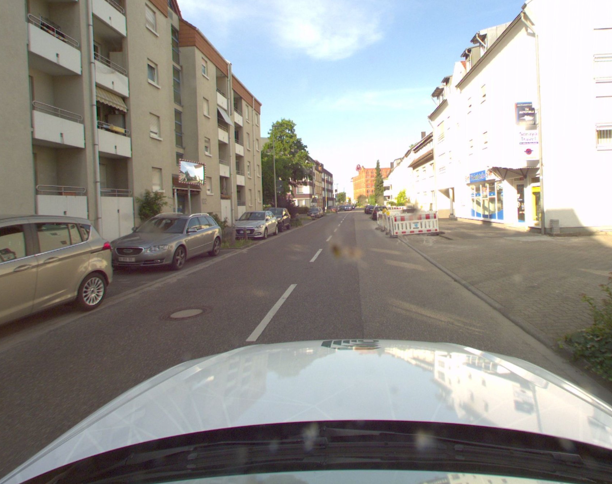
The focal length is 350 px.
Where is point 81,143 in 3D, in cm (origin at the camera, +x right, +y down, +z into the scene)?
(-839, -374, 1411)

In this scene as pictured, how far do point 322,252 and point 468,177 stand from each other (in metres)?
14.7

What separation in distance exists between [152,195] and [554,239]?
18235mm

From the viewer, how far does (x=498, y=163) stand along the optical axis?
17.4 metres

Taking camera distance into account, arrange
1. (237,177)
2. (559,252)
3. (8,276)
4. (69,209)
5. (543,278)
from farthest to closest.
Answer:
(237,177)
(69,209)
(559,252)
(543,278)
(8,276)

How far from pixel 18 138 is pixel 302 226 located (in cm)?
2066

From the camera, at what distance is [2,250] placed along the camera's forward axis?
632 centimetres

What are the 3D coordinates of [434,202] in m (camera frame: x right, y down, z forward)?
(12.95, -3.88, 33.65)

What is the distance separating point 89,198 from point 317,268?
10608mm

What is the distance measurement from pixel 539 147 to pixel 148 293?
572 inches

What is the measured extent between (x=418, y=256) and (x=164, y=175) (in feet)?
49.6

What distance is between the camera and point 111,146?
1570 cm

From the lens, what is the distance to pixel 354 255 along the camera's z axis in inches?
435

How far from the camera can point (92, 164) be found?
1472 cm

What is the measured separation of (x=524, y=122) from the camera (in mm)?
13040

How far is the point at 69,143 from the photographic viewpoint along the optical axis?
533 inches

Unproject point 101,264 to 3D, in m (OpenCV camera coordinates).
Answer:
(-3.47, 0.35, 6.58)

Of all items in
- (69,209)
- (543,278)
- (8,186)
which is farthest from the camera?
(69,209)

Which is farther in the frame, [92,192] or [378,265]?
[92,192]

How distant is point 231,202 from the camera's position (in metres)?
30.1

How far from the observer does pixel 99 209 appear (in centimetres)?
1505

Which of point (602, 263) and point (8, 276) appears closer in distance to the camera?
point (8, 276)

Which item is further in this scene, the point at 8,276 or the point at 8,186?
the point at 8,186
